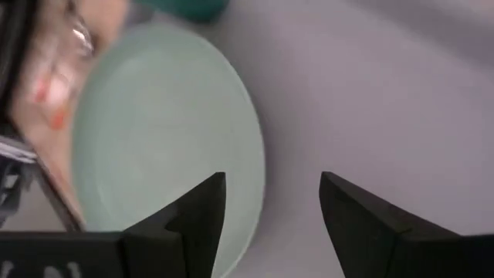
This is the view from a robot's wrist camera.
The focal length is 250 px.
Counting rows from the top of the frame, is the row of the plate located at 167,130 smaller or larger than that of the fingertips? smaller
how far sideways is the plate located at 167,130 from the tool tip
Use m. left: 0.100 meters
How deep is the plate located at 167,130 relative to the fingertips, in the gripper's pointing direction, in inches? approx. 6.2 inches
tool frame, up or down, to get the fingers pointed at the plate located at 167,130 down
